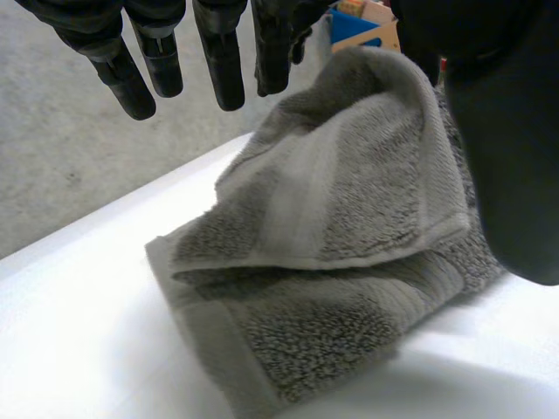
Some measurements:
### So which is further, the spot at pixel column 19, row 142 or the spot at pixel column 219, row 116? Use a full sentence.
Between the spot at pixel column 19, row 142 and the spot at pixel column 219, row 116, the object deeper in the scene is the spot at pixel column 219, row 116.

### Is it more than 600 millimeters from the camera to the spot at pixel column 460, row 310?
no

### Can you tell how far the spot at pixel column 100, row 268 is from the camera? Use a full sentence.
The distance between the lens and the spot at pixel column 100, row 268 is 440 millimeters.

